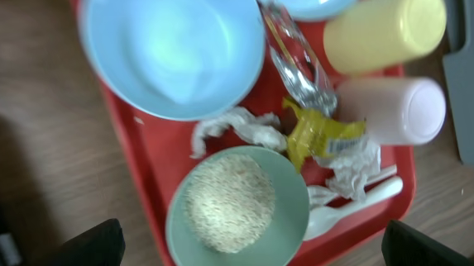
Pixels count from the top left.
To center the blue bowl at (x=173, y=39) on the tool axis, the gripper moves 7 centimetres left and 5 centimetres up.
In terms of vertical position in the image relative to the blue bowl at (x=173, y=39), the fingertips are further down.
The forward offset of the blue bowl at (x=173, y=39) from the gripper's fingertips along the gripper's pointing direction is 16 centimetres.
